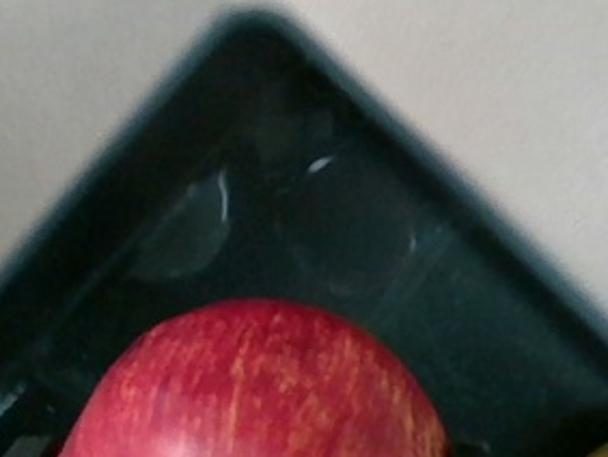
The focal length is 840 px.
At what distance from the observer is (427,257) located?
290mm

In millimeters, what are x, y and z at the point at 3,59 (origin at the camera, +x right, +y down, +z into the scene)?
(-108, -61, 296)

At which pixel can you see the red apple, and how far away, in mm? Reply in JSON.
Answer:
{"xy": [244, 447], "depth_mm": 126}

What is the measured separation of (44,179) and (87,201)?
0.101m

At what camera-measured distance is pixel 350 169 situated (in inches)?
11.30

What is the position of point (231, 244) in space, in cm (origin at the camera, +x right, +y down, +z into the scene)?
(-2.6, 0.5, 29.8)

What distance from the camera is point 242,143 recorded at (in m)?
0.290

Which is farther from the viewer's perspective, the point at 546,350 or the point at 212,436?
the point at 546,350

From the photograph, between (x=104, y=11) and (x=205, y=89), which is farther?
(x=104, y=11)

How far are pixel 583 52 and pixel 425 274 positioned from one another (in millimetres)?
91

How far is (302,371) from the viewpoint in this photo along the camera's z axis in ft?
0.442

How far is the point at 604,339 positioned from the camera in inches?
11.29

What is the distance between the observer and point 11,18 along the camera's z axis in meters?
0.293

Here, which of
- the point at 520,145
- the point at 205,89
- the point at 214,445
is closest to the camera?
the point at 214,445

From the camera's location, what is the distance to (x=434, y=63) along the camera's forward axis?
277 millimetres

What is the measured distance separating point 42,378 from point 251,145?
0.396 ft

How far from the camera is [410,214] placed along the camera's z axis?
0.943 ft

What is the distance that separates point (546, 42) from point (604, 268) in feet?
0.258
